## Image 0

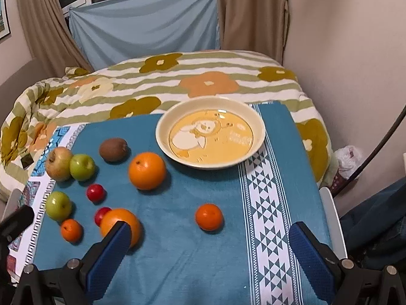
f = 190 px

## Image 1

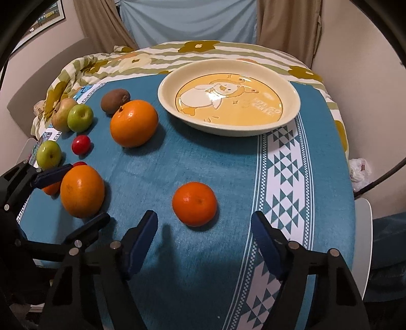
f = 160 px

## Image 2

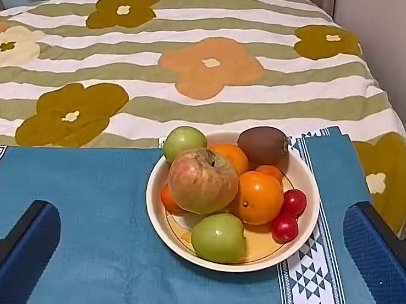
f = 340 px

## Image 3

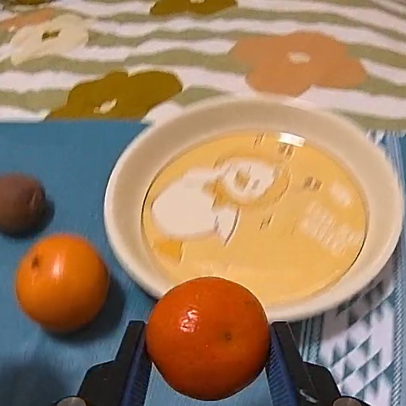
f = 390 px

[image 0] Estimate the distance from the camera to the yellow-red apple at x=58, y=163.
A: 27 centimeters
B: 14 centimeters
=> A
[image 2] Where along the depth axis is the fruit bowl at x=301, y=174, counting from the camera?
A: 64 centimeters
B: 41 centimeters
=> B
